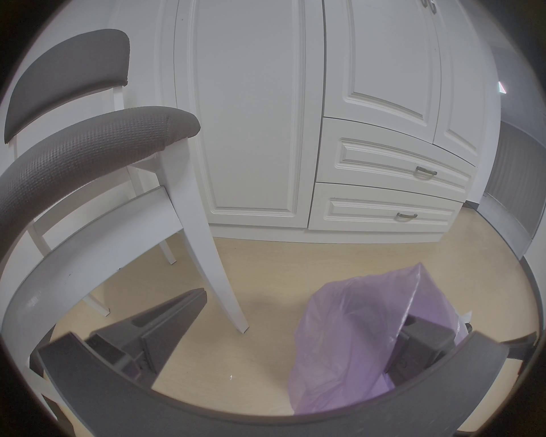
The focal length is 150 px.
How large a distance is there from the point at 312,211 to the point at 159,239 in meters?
0.448

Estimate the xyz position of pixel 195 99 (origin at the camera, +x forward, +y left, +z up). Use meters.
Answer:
(0.301, 0.209, 0.325)

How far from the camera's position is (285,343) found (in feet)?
0.961

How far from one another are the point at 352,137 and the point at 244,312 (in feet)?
1.831

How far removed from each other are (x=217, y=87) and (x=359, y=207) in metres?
0.558

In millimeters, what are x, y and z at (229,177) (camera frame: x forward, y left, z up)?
(437, 134, 130)

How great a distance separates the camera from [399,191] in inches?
15.95

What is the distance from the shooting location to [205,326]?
1.036 ft

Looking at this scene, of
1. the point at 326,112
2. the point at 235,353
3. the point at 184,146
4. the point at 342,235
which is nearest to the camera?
the point at 184,146

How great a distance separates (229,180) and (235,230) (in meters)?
0.207

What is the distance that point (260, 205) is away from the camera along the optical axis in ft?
1.610

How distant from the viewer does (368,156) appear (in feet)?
1.177

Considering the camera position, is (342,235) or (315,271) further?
(342,235)

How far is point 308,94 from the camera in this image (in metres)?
0.288

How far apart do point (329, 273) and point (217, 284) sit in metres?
0.399

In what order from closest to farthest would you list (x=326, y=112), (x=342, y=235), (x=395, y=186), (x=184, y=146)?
(x=184, y=146) → (x=326, y=112) → (x=395, y=186) → (x=342, y=235)

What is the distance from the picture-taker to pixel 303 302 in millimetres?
383

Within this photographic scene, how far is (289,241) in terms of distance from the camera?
0.583 m

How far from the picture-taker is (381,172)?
38.1 cm

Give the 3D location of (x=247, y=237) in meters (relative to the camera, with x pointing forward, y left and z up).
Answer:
(0.589, 0.102, -0.074)

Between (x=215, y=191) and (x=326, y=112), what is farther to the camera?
(x=215, y=191)

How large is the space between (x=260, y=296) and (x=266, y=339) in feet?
0.410

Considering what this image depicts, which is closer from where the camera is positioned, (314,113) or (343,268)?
(314,113)
